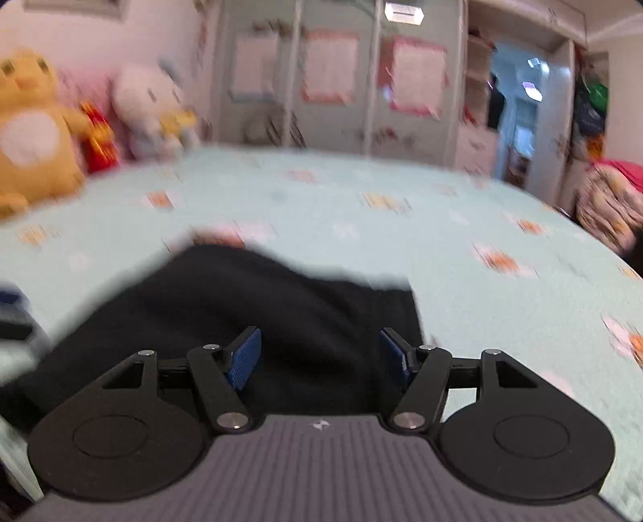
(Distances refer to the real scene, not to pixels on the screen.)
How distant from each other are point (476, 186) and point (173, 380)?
1.332 m

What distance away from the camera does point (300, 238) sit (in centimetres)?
51.9

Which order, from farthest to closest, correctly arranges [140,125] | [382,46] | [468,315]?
[382,46] > [140,125] > [468,315]

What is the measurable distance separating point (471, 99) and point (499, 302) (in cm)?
243.0

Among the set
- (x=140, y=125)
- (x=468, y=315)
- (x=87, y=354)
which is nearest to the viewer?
(x=87, y=354)

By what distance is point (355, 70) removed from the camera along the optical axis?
1.981 m

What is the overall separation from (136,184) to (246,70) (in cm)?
186.4

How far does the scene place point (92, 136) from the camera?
856mm

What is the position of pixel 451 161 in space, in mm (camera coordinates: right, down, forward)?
(1026, -819, 2159)

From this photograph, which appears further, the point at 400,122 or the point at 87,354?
the point at 400,122

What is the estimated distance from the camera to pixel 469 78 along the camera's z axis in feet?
6.406

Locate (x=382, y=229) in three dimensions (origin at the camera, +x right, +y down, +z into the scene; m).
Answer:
(0.116, -0.067, 0.589)

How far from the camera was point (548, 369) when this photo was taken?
0.825 ft

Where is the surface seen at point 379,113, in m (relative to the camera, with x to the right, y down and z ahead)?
(0.430, -1.170, 2.109)

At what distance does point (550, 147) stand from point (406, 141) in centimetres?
143.6

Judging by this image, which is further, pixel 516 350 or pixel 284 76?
pixel 284 76

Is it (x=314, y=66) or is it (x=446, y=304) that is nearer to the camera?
(x=446, y=304)

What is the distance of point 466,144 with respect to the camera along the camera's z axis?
2.068 metres

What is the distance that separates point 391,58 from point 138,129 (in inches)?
73.20

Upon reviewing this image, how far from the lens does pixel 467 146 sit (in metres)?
2.068

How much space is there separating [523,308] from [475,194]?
778mm

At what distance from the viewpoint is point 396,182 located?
1020 mm

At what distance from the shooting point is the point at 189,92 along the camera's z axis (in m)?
1.862
